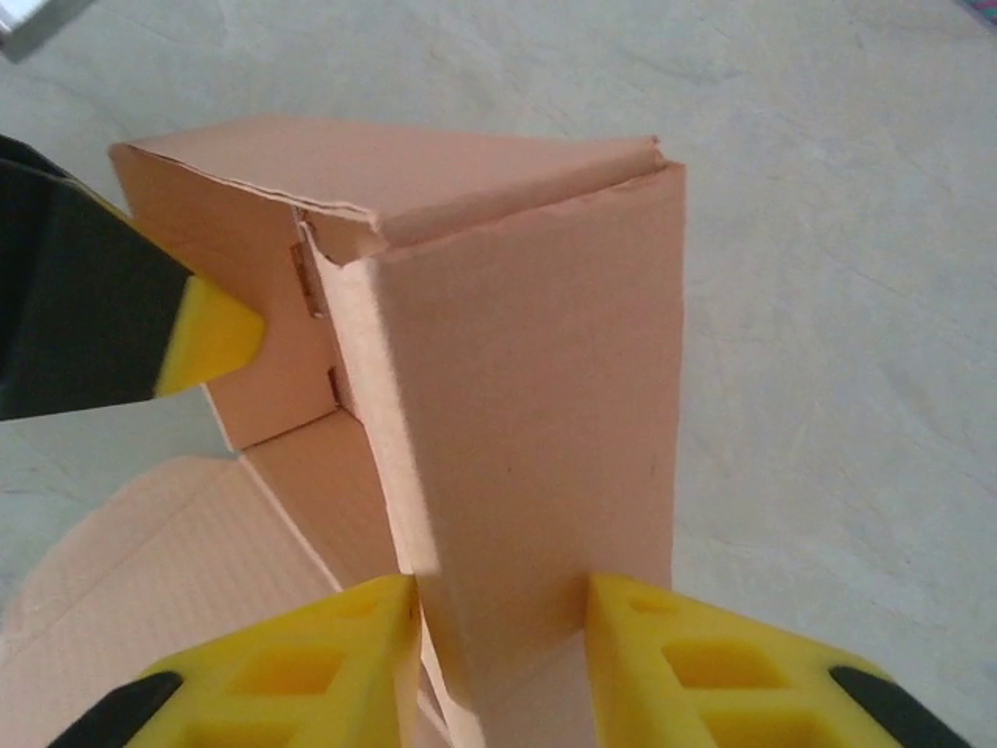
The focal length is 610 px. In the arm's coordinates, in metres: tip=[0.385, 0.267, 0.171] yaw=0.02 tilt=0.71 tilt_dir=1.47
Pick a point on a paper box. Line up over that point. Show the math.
Paper box: pixel (452, 413)
Going straight down, the gripper lands at: (501, 606)
Offset right in the image ≈ -0.008 m
Offset up in the image ≈ 0.023 m
Image right, in the arm's axes = (cos(yaw), sin(yaw)) = (cos(0.02), sin(0.02)) = (1.000, 0.020)
Image up, in the arm's axes = (-sin(yaw), cos(yaw)) = (-0.020, 1.000)
Move = offset right · image right + offset up · image up = -0.008 · (1.000, 0.020) + 0.023 · (-0.020, 1.000) = (-0.008, 0.023) m
Goal = tip + move = (0.385, 0.267) + (-0.008, 0.023) = (0.377, 0.290) m
Length of the move = √((-0.008)² + 0.023²) = 0.024 m
Lined up already (within 0.02 m)? 0.024 ≥ 0.02, so no
